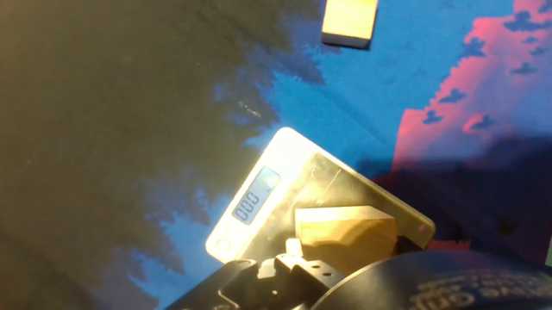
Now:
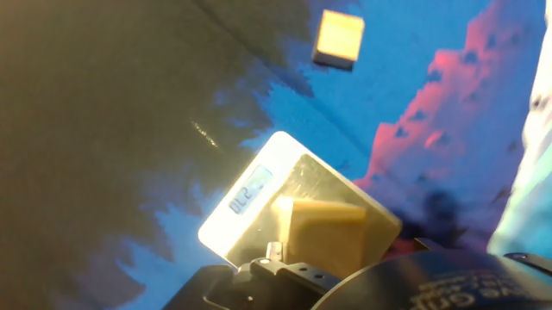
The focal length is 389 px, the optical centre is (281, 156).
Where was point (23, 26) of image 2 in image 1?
[10, 33]
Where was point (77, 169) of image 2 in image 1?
[77, 180]
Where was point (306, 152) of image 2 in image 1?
[316, 150]
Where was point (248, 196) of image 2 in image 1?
[255, 202]
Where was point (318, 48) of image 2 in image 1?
[324, 28]
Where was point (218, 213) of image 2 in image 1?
[224, 222]
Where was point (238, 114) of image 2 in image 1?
[239, 110]
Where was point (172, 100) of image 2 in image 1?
[167, 100]
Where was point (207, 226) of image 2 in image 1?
[214, 236]
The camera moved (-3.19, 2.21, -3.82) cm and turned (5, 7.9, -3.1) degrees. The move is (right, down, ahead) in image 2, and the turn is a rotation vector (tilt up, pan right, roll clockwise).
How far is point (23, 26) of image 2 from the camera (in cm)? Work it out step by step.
In image 1: (10, 33)
Lens distortion: small
Without the rotation = (10, 33) rotated by (-5, -7.9, 3.1) degrees = (-62, 41)
Disparity in x = -62 - 23 = -85 px
Pixels from centre = -62 - 281 = -343 px
Depth = (focal length · move right - pixels from centre · move ahead) / disparity = (389 · (-3.19) - (-343) · (-3.82)) / (-85) = (-1240.91 - 1310.26) / (-85) = -2551.17 / (-85) = 30.0 cm
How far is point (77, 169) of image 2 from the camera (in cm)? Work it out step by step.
In image 1: (77, 180)
Lens distortion: small
Without the rotation = (77, 180) rotated by (-5, -7.9, 3.1) degrees = (-2, 204)
Disparity in x = -2 - 77 = -79 px
Pixels from centre = -2 - 281 = -283 px
Depth = (focal length · move right - pixels from centre · move ahead) / disparity = (389 · (-3.19) - (-283) · (-3.82)) / (-79) = (-1240.91 - 1081.06) / (-79) = -2321.97 / (-79) = 29.4 cm
